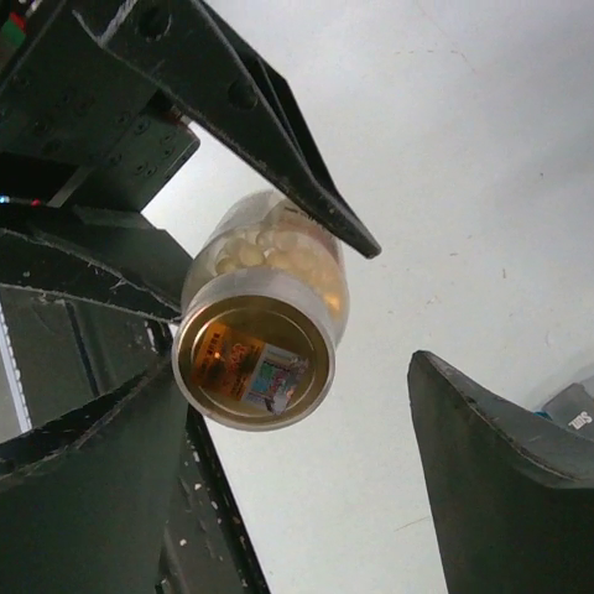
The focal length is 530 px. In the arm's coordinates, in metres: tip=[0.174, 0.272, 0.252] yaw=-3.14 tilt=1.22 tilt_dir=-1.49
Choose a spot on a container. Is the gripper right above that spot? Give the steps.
Container: pixel (264, 290)
Going straight down, the gripper lands at: (370, 431)
Gap right in the image ≈ -0.001 m
Gap up in the image ≈ 0.010 m
Image right, in the arm's axes = (cos(yaw), sin(yaw)) = (cos(-3.14), sin(-3.14)) = (-1.000, -0.002)
Image up, in the arm's axes = (-sin(yaw), cos(yaw)) = (0.002, -1.000)
Move = gap right * image right + gap up * image up = -0.001 * (-1.000, -0.002) + 0.010 * (0.002, -1.000) = (0.001, -0.010) m
Target = tip + move = (0.174, 0.272) + (0.001, -0.010) = (0.175, 0.262) m
Distance to move = sqrt(0.001^2 + (-0.010)^2) = 0.010 m
Lined up (within 0.02 m)? 0.010 < 0.02, so yes
